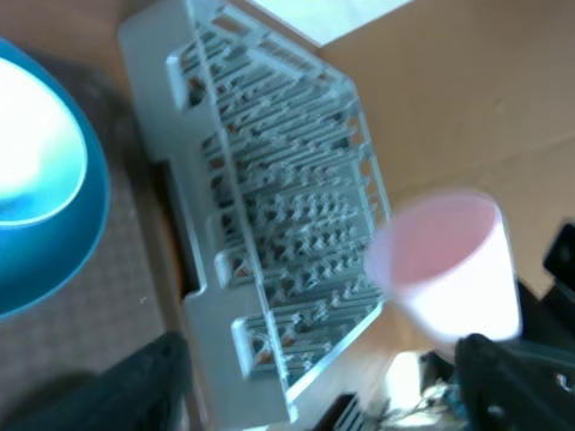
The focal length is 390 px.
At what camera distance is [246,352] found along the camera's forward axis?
0.40 meters

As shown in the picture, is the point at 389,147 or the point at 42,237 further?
the point at 389,147

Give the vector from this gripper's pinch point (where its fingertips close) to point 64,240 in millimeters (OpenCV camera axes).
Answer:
(-174, -16, 211)

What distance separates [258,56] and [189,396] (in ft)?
1.55

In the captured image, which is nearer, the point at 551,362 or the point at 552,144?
the point at 551,362

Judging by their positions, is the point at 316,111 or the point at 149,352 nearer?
the point at 149,352

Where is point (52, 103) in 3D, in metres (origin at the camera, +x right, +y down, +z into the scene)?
(-0.178, -0.085, 0.311)

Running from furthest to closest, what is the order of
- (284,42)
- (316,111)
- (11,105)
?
(316,111), (284,42), (11,105)

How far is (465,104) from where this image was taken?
0.84 metres

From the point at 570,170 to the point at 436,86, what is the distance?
0.34 meters

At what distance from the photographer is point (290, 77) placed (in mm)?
681

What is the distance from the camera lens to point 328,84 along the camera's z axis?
76.5 cm

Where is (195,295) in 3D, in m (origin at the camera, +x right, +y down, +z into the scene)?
(-0.095, 0.083, 0.417)

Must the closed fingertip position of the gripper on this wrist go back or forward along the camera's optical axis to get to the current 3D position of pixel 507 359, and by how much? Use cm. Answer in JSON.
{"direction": "back", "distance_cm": 2.2}

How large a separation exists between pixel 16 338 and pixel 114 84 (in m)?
0.26

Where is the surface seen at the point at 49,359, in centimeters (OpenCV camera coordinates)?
(-17.9, 10.9, 30.9)

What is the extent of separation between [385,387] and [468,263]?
74.0 cm

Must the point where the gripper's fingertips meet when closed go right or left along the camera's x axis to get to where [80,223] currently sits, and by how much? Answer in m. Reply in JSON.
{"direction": "left", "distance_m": 0.166}

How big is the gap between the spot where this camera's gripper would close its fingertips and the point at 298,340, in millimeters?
489

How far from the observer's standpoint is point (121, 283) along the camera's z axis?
14.73 inches

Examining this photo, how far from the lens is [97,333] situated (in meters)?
0.34

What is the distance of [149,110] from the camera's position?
0.43 metres

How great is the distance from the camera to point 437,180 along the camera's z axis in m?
0.88

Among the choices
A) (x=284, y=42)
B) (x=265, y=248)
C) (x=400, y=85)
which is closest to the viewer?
(x=265, y=248)

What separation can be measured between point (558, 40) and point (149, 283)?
2.902 feet

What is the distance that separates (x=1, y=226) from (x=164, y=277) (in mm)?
173

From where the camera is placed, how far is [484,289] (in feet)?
0.56
